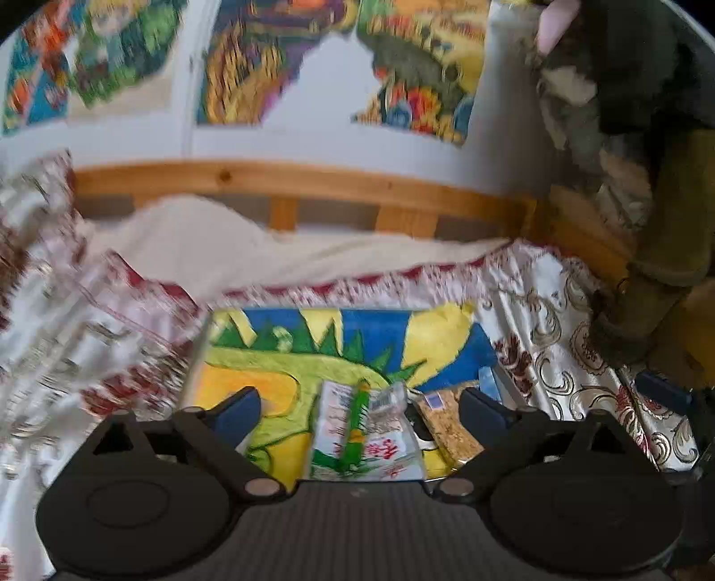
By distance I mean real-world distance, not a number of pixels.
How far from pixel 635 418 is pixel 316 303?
0.453 metres

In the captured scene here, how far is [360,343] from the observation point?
428mm

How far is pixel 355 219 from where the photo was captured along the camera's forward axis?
581 millimetres

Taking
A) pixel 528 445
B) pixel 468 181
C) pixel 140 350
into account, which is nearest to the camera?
pixel 528 445

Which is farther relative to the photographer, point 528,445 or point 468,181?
point 468,181

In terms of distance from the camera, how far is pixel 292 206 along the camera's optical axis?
544 mm

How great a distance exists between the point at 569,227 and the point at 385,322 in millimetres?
450

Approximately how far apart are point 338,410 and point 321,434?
36 mm

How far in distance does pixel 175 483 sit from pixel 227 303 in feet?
1.336

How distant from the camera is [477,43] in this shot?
474 mm

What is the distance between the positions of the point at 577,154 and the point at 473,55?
287 millimetres

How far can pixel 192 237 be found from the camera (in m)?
0.457

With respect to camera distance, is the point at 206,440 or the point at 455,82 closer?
the point at 206,440

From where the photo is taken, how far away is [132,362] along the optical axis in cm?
30.8

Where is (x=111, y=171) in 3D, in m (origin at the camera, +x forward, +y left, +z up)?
(0.430, 0.446, 0.250)

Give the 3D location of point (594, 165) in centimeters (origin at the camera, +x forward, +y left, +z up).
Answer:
(40.9, -38.7, 24.1)

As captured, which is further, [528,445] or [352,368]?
[352,368]

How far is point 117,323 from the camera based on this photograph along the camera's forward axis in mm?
335

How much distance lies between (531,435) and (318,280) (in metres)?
0.436

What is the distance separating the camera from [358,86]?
1.656 ft

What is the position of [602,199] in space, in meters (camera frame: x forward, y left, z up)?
(0.429, -0.410, 0.188)

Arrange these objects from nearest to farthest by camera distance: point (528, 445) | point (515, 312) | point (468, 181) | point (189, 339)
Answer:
point (528, 445)
point (189, 339)
point (515, 312)
point (468, 181)

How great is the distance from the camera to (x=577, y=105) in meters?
0.387
